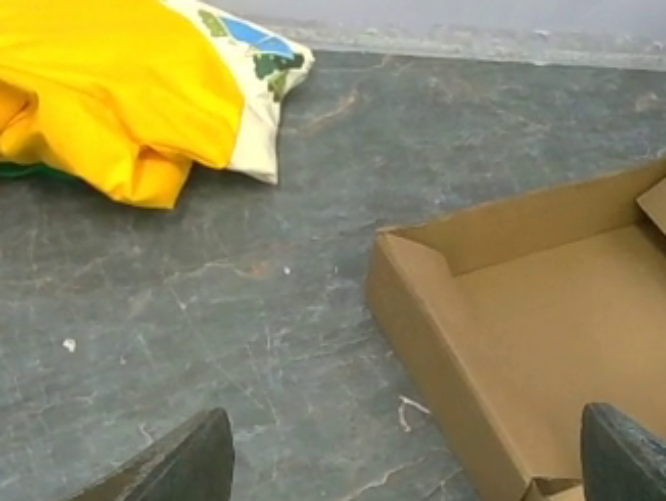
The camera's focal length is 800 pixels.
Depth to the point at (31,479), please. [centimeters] 42.9 cm.
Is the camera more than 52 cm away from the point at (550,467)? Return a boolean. False
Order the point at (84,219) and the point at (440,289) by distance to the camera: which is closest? The point at (440,289).
